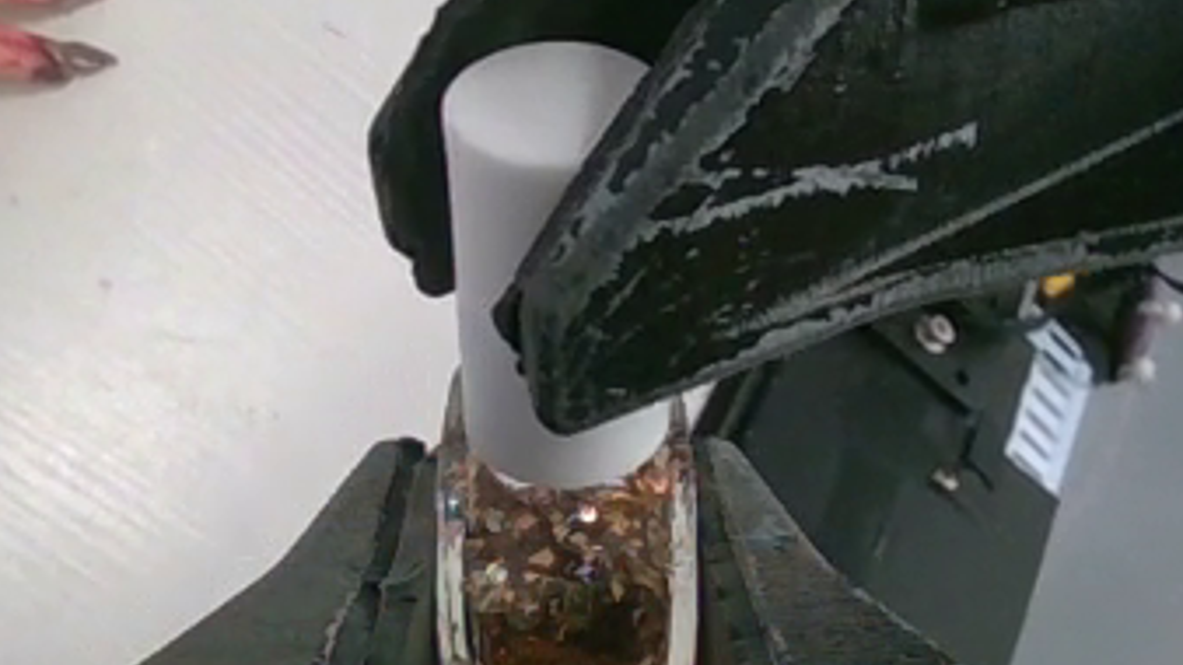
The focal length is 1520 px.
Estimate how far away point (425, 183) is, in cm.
11.2
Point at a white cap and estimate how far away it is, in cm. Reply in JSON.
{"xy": [533, 103], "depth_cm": 10.3}
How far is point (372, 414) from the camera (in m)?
0.443
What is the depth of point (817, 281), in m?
0.109
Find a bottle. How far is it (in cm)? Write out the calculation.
Pixel: (565, 505)
Opposite edges: (439, 451), (687, 451)
Size in pixels = 687 - 439 = 248 px
Physical size ≈ 2.0 cm
Depth = focal length · physical size / size in pixels = 1520 · 2.0 / 248 = 12.3 cm
